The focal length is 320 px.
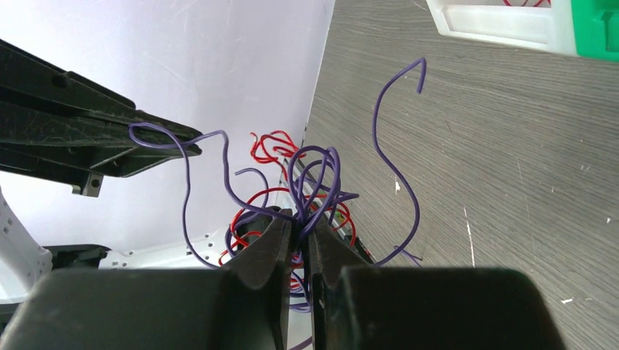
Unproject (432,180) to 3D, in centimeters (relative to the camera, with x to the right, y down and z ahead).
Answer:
(12.8, 0.1, 31.8)

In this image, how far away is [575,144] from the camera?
202 mm

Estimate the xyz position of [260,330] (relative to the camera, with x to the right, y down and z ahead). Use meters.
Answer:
(-0.008, 0.027, 0.056)

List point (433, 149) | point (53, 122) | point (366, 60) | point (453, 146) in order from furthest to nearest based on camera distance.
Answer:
point (366, 60)
point (433, 149)
point (453, 146)
point (53, 122)

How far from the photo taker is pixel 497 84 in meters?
0.256

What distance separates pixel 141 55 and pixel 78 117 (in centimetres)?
48.0

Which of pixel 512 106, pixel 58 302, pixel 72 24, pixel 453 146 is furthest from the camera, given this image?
pixel 72 24

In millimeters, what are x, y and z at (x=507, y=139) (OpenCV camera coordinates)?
(158, -31, 245)

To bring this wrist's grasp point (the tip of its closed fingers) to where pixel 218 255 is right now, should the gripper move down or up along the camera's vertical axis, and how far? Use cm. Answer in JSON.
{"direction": "down", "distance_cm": 8.7}

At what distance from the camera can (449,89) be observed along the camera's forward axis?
304mm

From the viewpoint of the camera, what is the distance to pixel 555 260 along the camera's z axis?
209mm

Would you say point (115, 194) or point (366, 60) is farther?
point (115, 194)

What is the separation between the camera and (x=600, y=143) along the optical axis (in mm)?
190

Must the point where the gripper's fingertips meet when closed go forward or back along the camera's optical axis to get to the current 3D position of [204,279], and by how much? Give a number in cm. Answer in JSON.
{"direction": "back", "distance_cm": 11.6}

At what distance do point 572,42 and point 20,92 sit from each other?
0.305 metres

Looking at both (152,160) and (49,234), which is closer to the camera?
(152,160)

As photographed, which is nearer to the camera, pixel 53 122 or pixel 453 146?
pixel 53 122

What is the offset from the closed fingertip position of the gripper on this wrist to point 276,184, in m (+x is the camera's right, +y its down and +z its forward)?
(-0.070, -0.005, 0.644)

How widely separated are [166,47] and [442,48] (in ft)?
1.643

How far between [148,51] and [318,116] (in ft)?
1.115

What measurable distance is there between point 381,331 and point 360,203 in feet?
1.374

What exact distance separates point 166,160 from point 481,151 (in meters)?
0.251

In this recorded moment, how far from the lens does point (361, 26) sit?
47.0 centimetres

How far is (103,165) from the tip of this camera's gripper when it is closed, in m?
0.157

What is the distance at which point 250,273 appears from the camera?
0.246ft

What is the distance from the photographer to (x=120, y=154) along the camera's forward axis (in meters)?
0.206

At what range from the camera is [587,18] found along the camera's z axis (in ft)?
0.521
